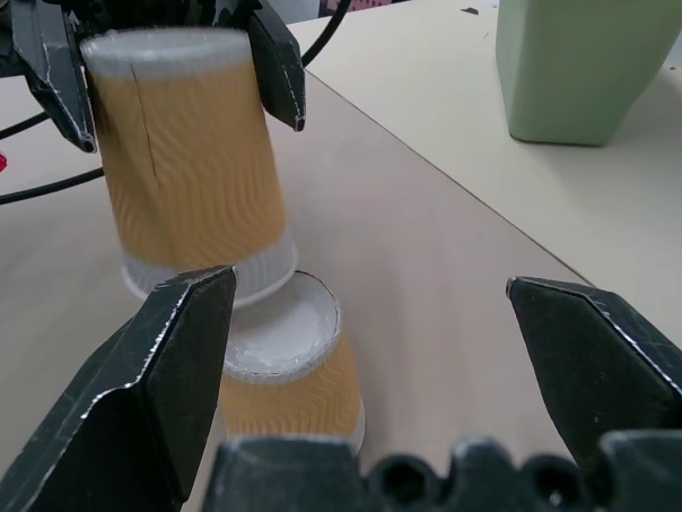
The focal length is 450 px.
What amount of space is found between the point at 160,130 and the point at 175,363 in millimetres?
81

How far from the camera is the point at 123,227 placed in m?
0.144

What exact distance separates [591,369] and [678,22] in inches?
15.18

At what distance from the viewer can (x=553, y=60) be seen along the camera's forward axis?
363 mm

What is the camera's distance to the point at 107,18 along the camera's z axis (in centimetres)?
15.3

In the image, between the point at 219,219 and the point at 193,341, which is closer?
the point at 193,341

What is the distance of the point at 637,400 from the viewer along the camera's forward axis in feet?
0.206

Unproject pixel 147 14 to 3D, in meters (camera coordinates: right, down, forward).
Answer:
(-0.069, -0.087, 0.158)

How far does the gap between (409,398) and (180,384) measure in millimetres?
181

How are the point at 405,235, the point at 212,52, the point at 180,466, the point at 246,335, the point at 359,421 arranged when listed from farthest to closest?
the point at 405,235, the point at 359,421, the point at 246,335, the point at 212,52, the point at 180,466

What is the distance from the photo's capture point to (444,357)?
0.246 m

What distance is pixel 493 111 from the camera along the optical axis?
0.476 m

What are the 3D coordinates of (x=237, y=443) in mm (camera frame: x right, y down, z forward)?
(-12, 21, 51)

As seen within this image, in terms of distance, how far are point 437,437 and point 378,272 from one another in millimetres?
116

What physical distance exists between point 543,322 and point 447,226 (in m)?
0.252

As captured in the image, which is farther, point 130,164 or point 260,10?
point 260,10

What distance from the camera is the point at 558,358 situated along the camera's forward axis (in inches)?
3.24

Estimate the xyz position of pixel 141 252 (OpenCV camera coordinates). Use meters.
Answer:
(-0.065, -0.001, 0.144)

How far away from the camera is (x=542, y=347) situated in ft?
0.292

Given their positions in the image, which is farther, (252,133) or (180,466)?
(252,133)

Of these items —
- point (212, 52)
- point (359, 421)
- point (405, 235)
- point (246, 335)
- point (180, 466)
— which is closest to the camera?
point (180, 466)

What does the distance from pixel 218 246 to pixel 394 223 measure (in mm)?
211

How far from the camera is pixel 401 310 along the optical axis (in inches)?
10.74
